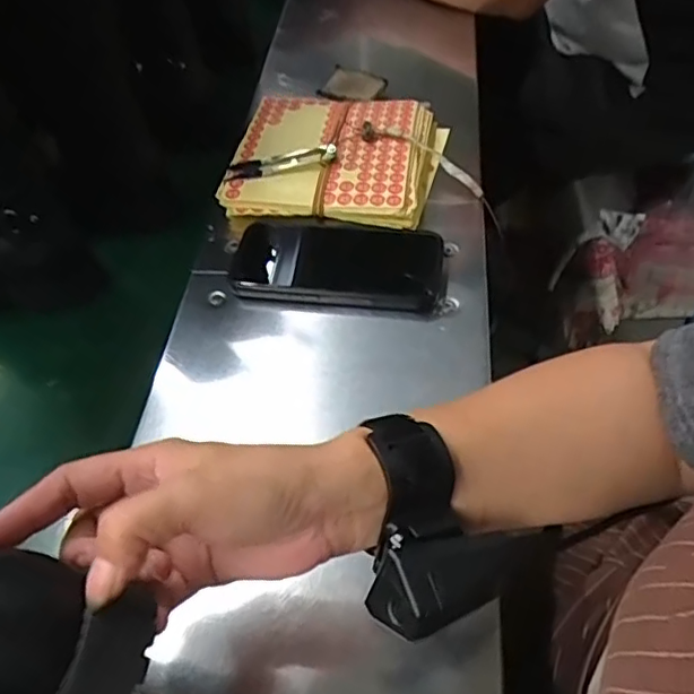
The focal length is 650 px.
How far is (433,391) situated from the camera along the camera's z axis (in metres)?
0.46

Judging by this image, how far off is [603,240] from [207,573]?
3.385 feet

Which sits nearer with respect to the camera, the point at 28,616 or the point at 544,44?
the point at 28,616

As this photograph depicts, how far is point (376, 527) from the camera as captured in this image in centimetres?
30.1

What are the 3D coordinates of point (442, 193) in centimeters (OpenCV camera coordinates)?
(8.8, -14.2, 60.2)

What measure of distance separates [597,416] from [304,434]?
0.21 metres

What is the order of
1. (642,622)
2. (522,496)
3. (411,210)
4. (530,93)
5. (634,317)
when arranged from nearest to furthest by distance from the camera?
(642,622) < (522,496) < (411,210) < (530,93) < (634,317)

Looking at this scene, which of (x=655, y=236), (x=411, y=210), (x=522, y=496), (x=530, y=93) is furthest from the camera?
(x=655, y=236)

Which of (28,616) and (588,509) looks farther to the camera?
(588,509)

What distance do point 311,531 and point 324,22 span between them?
2.366ft

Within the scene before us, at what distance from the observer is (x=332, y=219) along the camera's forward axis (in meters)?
0.56

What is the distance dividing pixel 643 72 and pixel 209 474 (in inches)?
36.29

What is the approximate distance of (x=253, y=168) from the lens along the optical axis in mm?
572

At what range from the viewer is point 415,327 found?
0.49 meters

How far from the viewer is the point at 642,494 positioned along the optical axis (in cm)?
36.1

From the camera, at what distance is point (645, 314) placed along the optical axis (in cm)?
131.5

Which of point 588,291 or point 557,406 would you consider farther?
point 588,291

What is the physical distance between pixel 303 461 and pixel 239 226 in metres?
0.35

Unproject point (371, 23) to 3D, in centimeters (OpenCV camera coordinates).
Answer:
(3.3, -44.3, 89.1)

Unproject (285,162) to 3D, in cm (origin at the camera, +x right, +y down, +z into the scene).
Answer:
(-5.4, -16.2, 57.2)

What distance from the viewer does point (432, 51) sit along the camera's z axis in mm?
847

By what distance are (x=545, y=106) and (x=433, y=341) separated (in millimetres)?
714

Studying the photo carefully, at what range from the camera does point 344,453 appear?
11.39 inches
